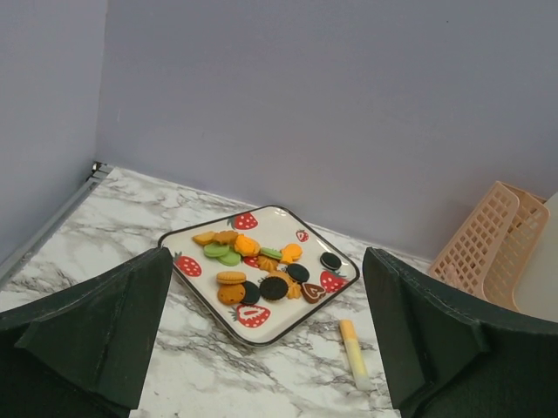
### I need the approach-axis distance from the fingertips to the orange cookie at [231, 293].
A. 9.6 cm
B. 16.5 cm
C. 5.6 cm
B

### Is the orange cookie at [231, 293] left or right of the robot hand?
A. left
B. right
A

